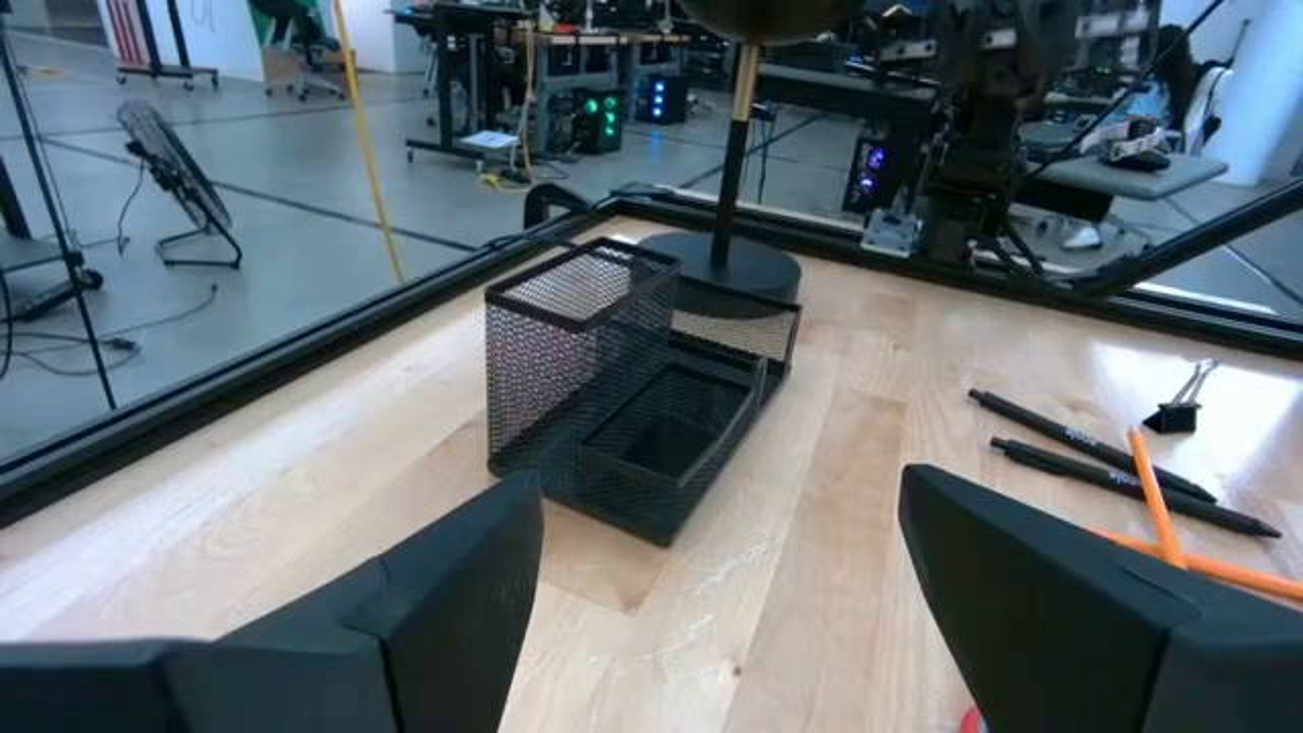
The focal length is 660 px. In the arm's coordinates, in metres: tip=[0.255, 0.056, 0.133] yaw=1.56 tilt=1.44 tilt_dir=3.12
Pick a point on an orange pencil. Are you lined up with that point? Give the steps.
Orange pencil: pixel (1137, 448)
Where the gripper would land if it went straight down: below the image
Gap right in the image ~ 0.299 m
Gap up in the image ~ 0.245 m
Image right, in the arm's axes = (cos(yaw), sin(yaw)) = (cos(1.56), sin(1.56)) = (0.011, 1.000)
Image up, in the arm's axes = (-sin(yaw), cos(yaw)) = (-1.000, 0.011)
Move = gap right * image right + gap up * image up = 0.299 * (0.011, 1.000) + 0.245 * (-1.000, 0.011) = (-0.242, 0.302) m
Goal = tip + move = (0.255, 0.056) + (-0.242, 0.302) = (0.013, 0.358) m
Distance to move = sqrt((-0.242)**2 + 0.302**2) = 0.387 m
Lined up (within 0.02 m)? 0.387 >= 0.02, so no
